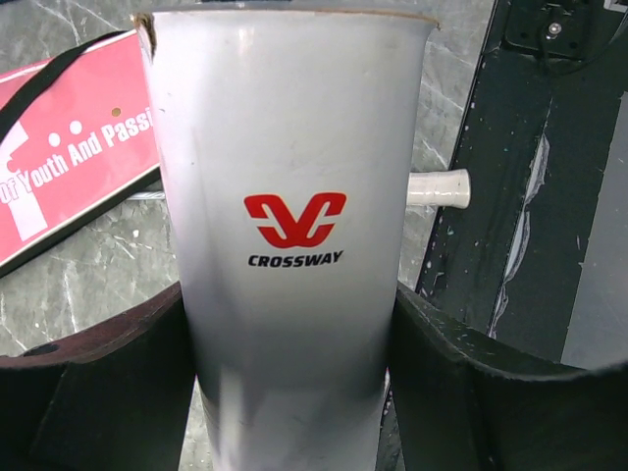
At what distance from the camera does pixel [518, 99] appear?
a) 60 cm
b) 32 cm
b
Pixel [255, 373]: more than 4 cm from the lens or not?
a) No
b) Yes
b
Please give distance of pixel [178, 414] from pixel [34, 179].
a) 33 cm
b) 21 cm
a
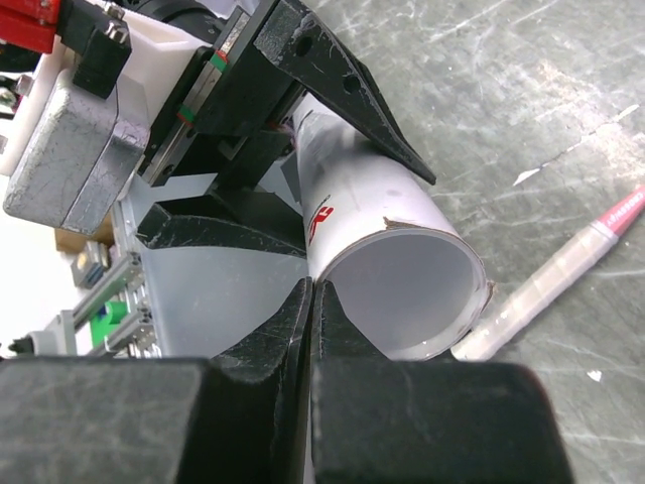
At what distance from the camera does pixel [190, 23] appear?
a) 10 cm
b) 17 cm
b
Pixel [403, 235]: more than 10 cm from the lens or not?
a) No
b) Yes
b
Please give distance of pixel [465, 201] from pixel [74, 319].
a) 88 cm
b) 44 cm
a
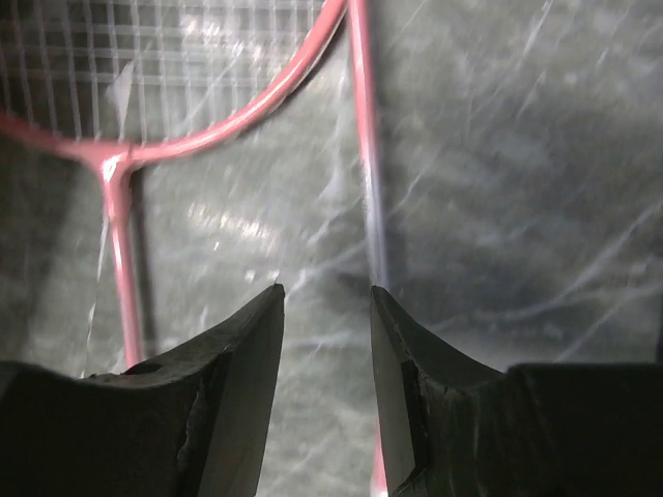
At what distance from the camera does pixel [188, 379] appear?
a) 4 cm
b) 7 cm
b
Pixel [318, 416]: more than 40 cm from the lens or not?
a) Yes
b) No
b
Please give distance of pixel [134, 291] from pixel [367, 114].
a) 76 cm
b) 42 cm
c) 23 cm
d) 13 cm
d
